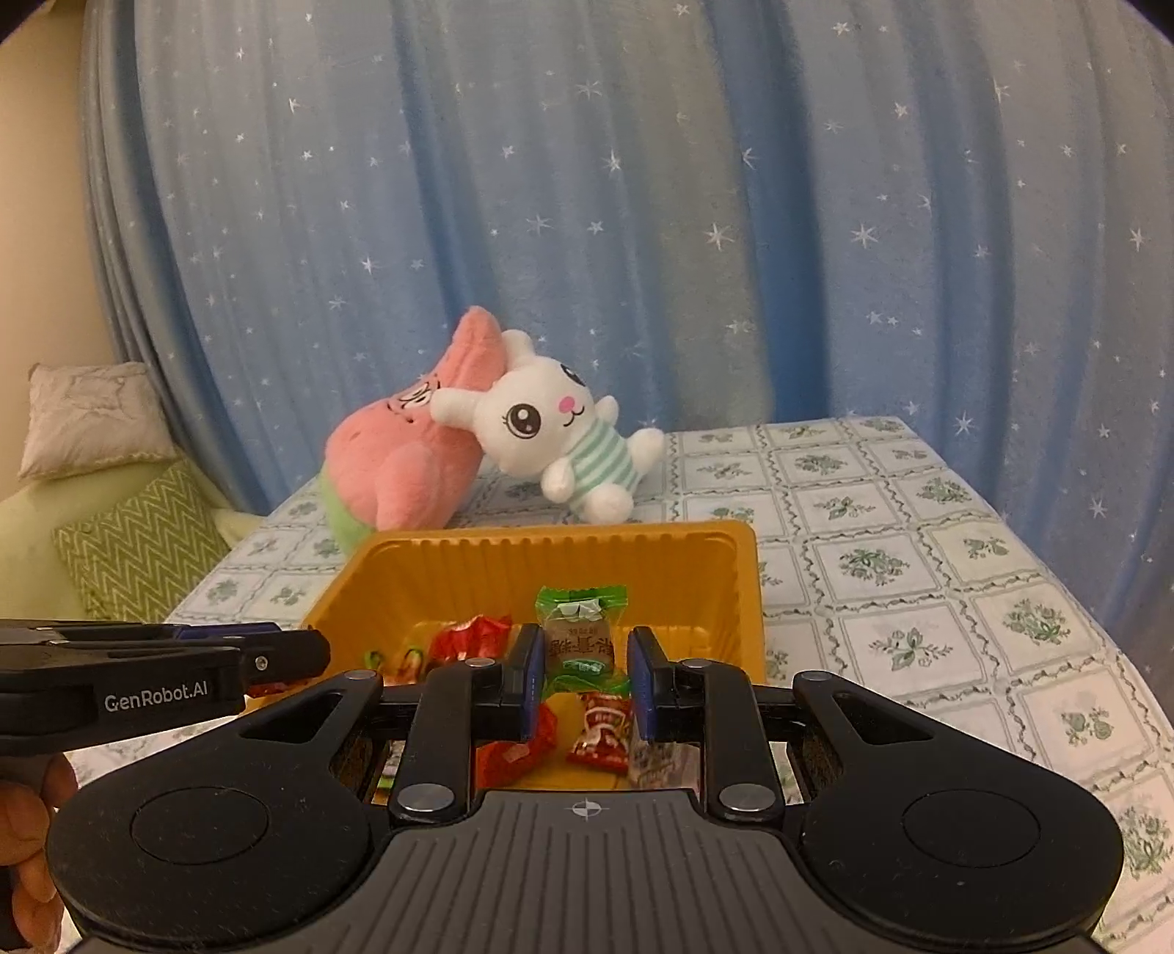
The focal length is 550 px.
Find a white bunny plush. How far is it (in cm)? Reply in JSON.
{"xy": [540, 422], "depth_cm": 43.4}
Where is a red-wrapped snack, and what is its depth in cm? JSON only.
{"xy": [601, 746], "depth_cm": 26.1}
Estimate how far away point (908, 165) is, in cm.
44.2
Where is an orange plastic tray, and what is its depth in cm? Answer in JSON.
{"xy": [690, 577], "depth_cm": 33.0}
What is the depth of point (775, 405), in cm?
64.7
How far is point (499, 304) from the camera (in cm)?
72.7
